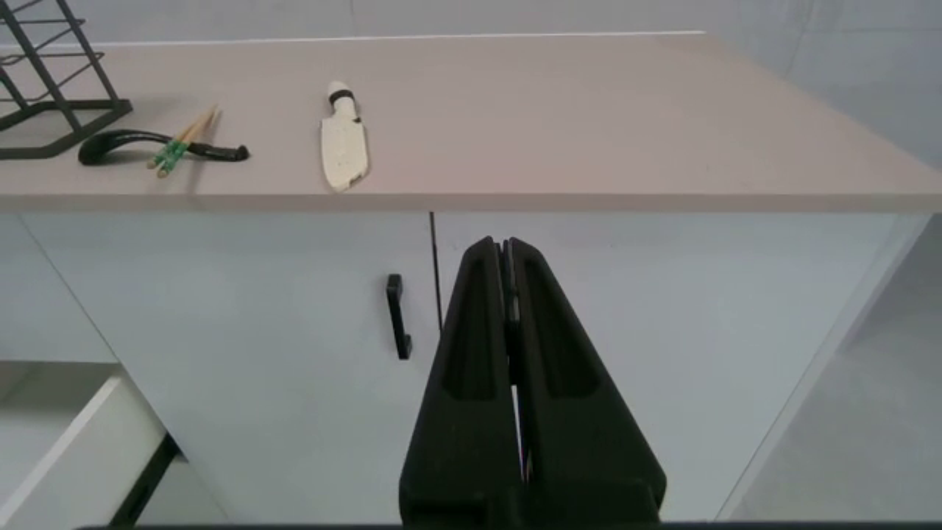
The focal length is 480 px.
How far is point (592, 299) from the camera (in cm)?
51.1
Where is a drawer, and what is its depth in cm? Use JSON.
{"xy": [66, 402], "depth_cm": 70.6}
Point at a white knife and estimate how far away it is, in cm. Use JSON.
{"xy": [345, 156], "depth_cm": 45.1}
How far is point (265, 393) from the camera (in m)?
0.638
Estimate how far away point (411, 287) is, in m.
0.510
